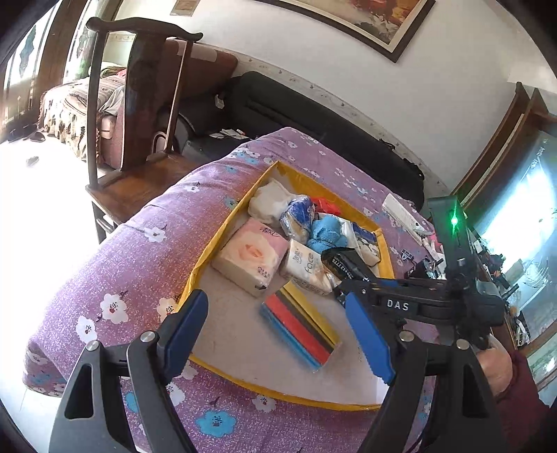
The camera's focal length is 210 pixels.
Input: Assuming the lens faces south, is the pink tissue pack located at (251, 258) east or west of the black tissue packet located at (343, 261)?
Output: East
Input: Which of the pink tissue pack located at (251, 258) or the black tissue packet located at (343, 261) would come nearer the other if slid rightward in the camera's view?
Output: The pink tissue pack
